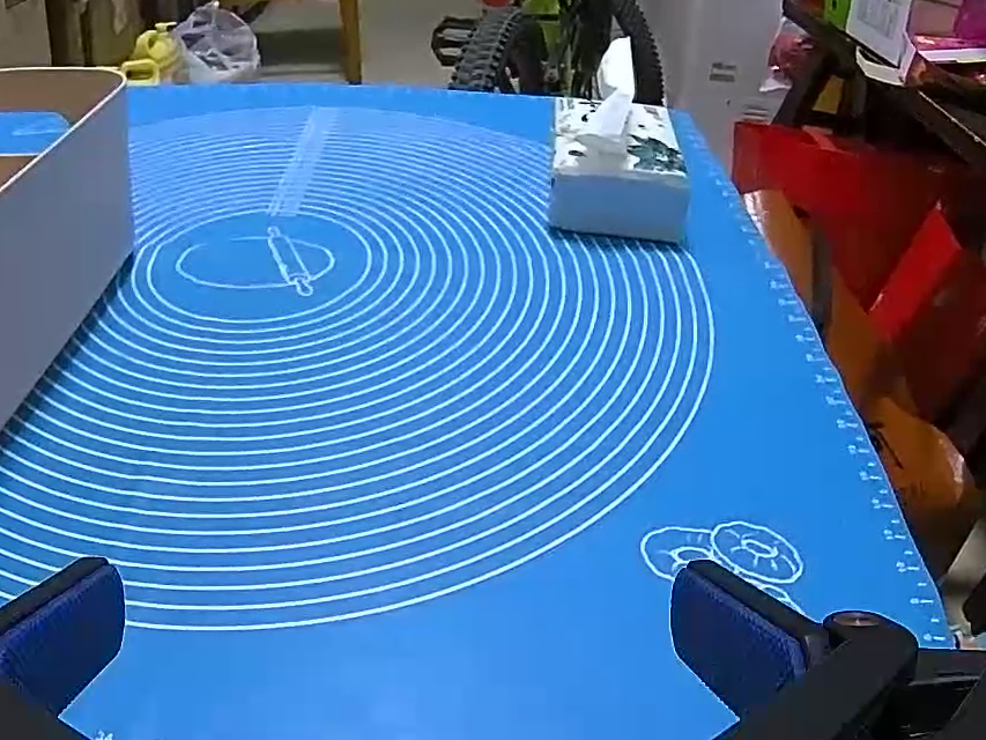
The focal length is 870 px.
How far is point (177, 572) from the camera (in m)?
0.325
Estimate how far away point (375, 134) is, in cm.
68.6
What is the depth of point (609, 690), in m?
0.285
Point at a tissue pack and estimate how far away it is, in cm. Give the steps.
Pixel: (612, 185)
Edge pixels: (552, 165), (687, 176)
Size in the image = sqrt((687 - 552)^2 + (176 - 165)^2) = 135 px
Physical size ≈ 8.7 cm
Depth = focal length * physical size / size in the image = 870 * 8.7 / 135 = 56.1 cm
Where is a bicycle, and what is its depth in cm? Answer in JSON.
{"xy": [534, 45], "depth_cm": 99.1}
